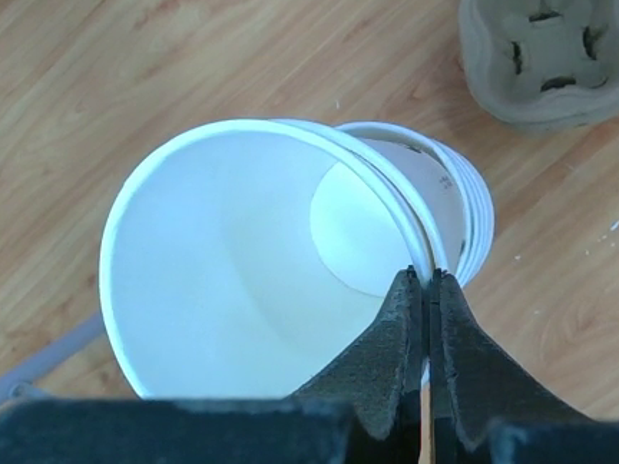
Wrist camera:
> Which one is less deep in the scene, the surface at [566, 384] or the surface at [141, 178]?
The surface at [141, 178].
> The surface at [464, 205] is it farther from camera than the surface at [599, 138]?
No.
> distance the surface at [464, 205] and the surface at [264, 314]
Around 3 inches.
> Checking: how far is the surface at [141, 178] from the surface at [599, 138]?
Around 13 inches.
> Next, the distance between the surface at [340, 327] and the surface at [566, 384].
Around 11 inches.
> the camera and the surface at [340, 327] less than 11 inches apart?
Yes.
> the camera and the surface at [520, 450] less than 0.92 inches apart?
No.
